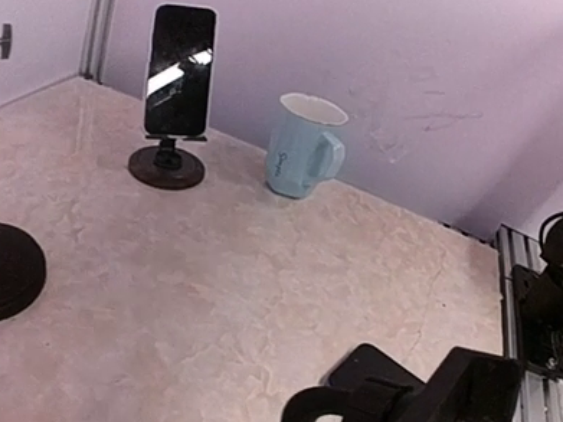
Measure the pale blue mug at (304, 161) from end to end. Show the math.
True size ≈ 12.7 cm
Edges: (295, 198), (320, 99)
Apparent size = √((320 - 295)² + (198 - 99)²) = 102 px
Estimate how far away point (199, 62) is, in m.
0.51
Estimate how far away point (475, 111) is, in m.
0.69
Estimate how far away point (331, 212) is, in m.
0.63
